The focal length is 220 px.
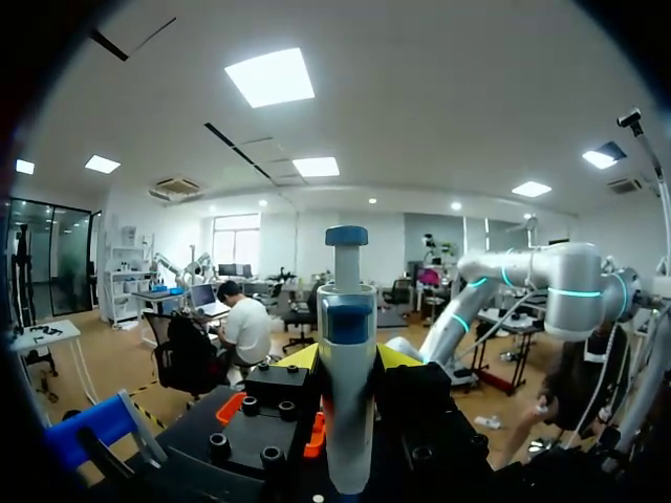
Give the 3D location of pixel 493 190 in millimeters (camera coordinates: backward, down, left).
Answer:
(-3321, -1341, -2723)

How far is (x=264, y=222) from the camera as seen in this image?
5.33m

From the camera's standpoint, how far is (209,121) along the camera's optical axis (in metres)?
1.59

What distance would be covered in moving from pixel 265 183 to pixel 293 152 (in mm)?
1319

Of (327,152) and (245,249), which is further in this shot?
(245,249)

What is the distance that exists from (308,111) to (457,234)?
191.69 inches

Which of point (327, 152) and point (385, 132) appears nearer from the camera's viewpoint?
point (385, 132)

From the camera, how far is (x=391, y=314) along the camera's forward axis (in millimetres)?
2126

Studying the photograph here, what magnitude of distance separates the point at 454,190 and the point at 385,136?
2.13 m

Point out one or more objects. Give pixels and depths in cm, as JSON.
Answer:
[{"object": "pipette", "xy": [346, 315], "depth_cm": 8.7}]

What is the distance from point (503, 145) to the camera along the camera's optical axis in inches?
72.88

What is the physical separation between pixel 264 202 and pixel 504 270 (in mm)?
4746

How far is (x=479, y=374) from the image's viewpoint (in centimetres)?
193.6

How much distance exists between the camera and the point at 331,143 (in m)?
2.37

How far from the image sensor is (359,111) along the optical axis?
1745 millimetres

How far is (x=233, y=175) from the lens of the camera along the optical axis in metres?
3.11

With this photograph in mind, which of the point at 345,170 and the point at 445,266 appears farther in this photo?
the point at 345,170

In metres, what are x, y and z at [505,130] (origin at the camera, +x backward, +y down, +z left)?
(-1.563, -1.378, -1.663)
